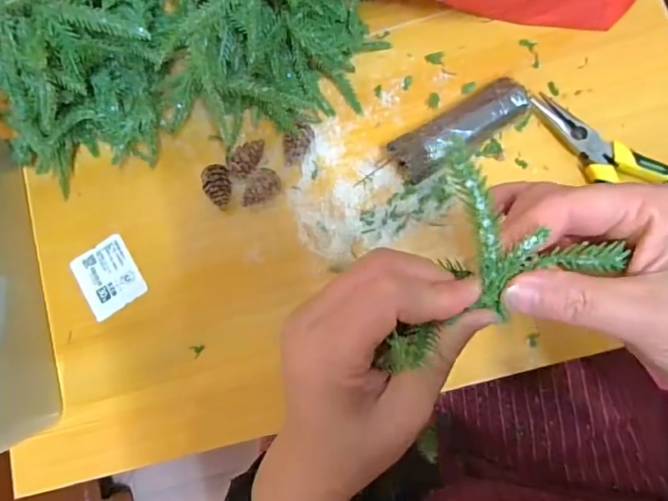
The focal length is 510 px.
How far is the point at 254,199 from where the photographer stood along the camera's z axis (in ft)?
1.344

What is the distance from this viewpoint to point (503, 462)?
1.378 feet

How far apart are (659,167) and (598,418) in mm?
196

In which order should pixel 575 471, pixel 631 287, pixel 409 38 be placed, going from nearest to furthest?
pixel 631 287 → pixel 575 471 → pixel 409 38

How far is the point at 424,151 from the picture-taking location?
14.98 inches

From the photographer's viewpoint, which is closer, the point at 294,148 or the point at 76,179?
the point at 294,148

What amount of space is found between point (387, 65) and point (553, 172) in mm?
162

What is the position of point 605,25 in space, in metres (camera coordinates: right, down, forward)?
(0.218, -0.181, 0.406)

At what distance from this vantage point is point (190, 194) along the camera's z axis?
1.409 feet

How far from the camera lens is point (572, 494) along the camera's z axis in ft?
1.265

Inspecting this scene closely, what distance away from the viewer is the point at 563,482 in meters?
0.389

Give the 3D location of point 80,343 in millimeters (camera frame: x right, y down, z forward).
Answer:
(-207, 76, 421)

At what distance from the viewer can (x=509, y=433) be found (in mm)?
418

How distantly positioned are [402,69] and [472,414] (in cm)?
30.0

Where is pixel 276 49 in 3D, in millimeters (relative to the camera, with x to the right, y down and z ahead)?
(-45, -156, 397)

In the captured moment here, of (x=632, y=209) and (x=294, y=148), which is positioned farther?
(x=294, y=148)

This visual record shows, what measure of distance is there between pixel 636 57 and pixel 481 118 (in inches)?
5.62

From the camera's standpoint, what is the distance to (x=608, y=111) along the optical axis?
39.7 centimetres

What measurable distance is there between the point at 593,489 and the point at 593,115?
0.943ft

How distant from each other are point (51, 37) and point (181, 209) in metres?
0.152

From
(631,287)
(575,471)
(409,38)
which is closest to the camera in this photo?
(631,287)

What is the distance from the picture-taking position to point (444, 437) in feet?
1.473
